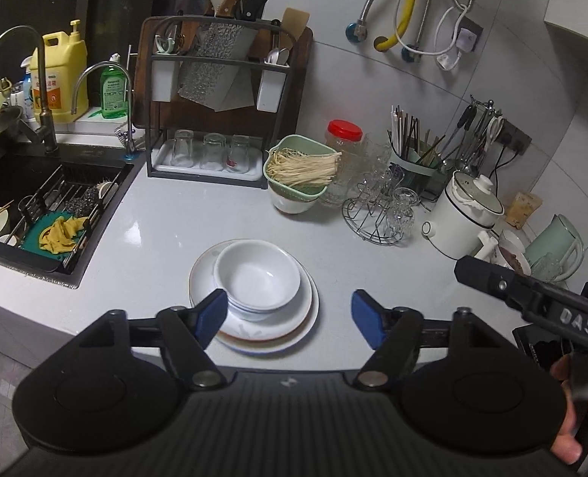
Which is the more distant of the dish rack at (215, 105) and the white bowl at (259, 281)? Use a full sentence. Of the dish rack at (215, 105) and the white bowl at (259, 281), the one farther from the camera is the dish rack.
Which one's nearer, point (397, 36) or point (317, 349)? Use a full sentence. In the depth comparison of point (397, 36) and point (317, 349), the closer one is point (317, 349).
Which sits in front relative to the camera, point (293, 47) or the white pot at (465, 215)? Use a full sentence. Out of point (293, 47) and the white pot at (465, 215), closest to the camera is point (293, 47).
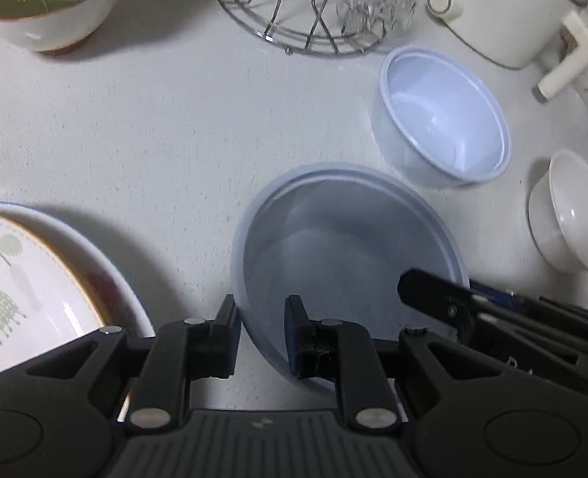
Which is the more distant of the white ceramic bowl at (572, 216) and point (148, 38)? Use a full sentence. Of the white ceramic bowl at (572, 216) and point (148, 38), the one farther from the camera is the white ceramic bowl at (572, 216).
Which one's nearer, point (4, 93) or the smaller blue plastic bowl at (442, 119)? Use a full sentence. In the depth comparison of point (4, 93) and the smaller blue plastic bowl at (442, 119), the closer one is point (4, 93).
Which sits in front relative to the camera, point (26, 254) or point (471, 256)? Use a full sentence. Out of point (26, 254) and point (471, 256), closest to the camera is point (26, 254).
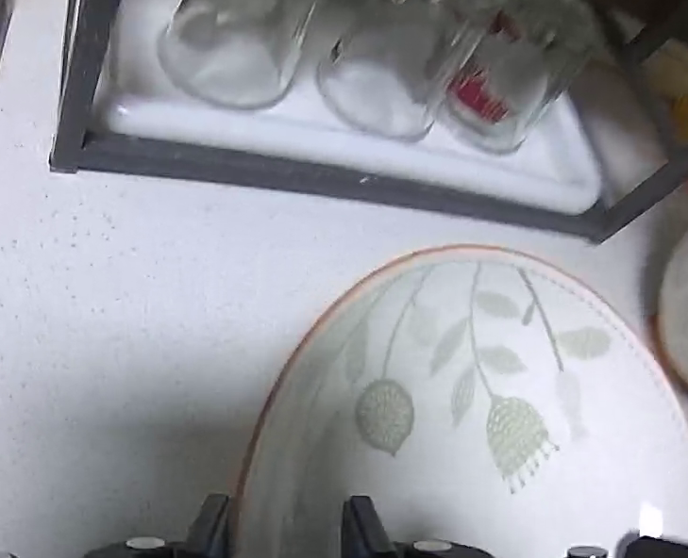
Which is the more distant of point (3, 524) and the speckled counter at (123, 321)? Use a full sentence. Of point (3, 524) and the speckled counter at (123, 321), the one farther from the camera is the speckled counter at (123, 321).
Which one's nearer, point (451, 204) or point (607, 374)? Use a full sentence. In the depth comparison of point (451, 204) and point (607, 374), the closer one is point (607, 374).
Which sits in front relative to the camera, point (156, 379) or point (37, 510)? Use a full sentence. Out of point (156, 379) and point (37, 510), closest to the camera is point (37, 510).
